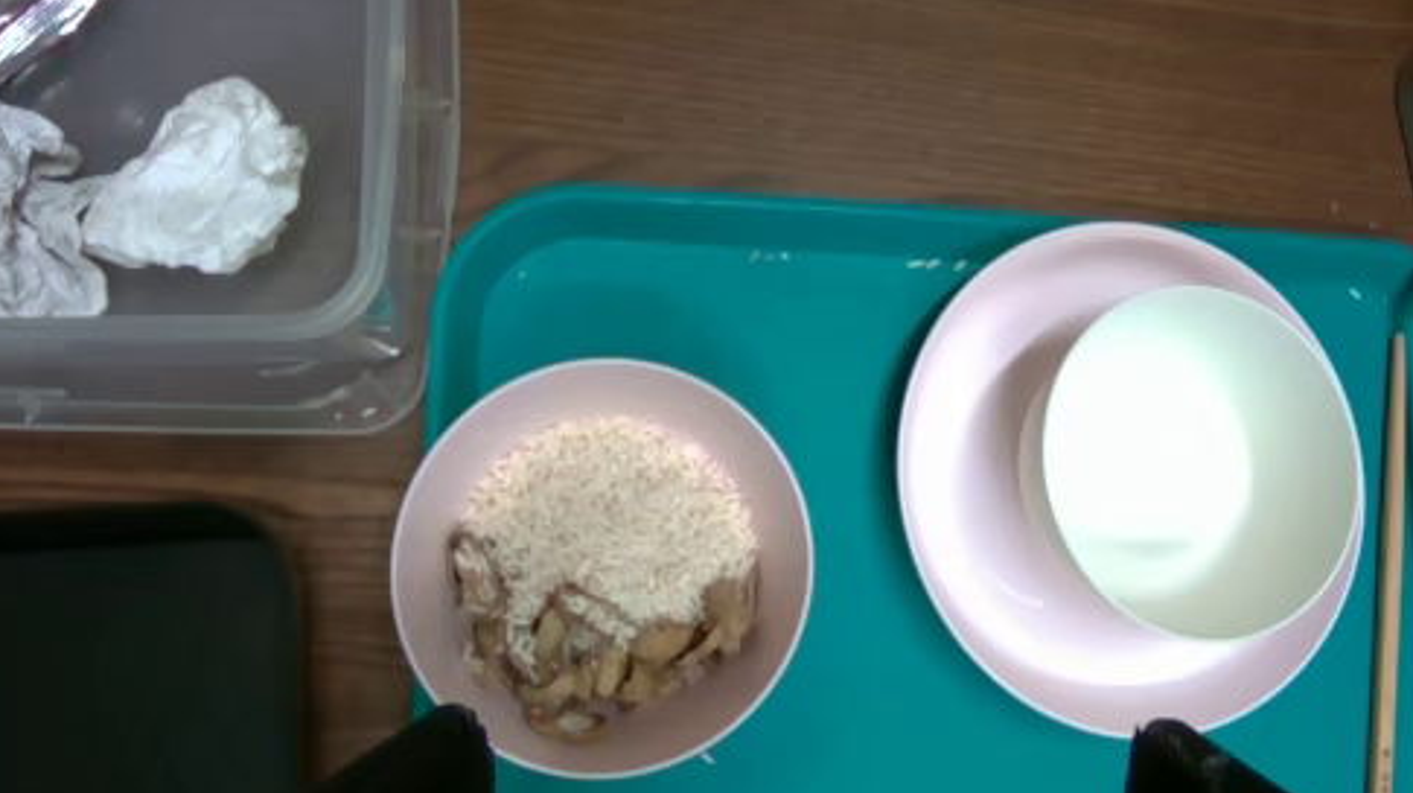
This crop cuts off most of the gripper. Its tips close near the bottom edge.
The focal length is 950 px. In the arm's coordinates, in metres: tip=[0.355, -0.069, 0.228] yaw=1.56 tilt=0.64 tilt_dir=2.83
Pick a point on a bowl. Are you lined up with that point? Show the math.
Bowl: at (677, 727)
Going straight down, the gripper lands at: (665, 630)
Error right in the picture ≈ 0.004 m
Error up in the picture ≈ -0.028 m
Picture right, in the arm's axes = (cos(yaw), sin(yaw)) = (cos(1.56), sin(1.56)) = (0.011, 1.000)
Picture up, in the arm's axes = (-sin(yaw), cos(yaw)) = (-1.000, 0.011)
Move = error right × picture right + error up × picture up = 0.004 × (0.011, 1.000) + (-0.028) × (-1.000, 0.011) = (0.028, 0.004) m
Target = tip + move = (0.355, -0.069) + (0.028, 0.004) = (0.383, -0.065) m
Length of the move = √(0.028² + 0.004²) = 0.028 m
Lined up (within 0.02 m)? 0.028 ≥ 0.02, so no
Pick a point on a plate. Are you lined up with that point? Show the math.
Plate: at (1105, 672)
Going straight down, the gripper lands at: (665, 630)
Error right in the picture ≈ 0.160 m
Error up in the picture ≈ -0.016 m
Picture right, in the arm's axes = (cos(yaw), sin(yaw)) = (cos(1.56), sin(1.56)) = (0.011, 1.000)
Picture up, in the arm's axes = (-sin(yaw), cos(yaw)) = (-1.000, 0.011)
Move = error right × picture right + error up × picture up = 0.160 × (0.011, 1.000) + (-0.016) × (-1.000, 0.011) = (0.018, 0.160) m
Target = tip + move = (0.355, -0.069) + (0.018, 0.160) = (0.373, 0.091) m
Length of the move = √(0.018² + 0.160²) = 0.161 m
Lined up (within 0.02 m)? 0.161 ≥ 0.02, so no
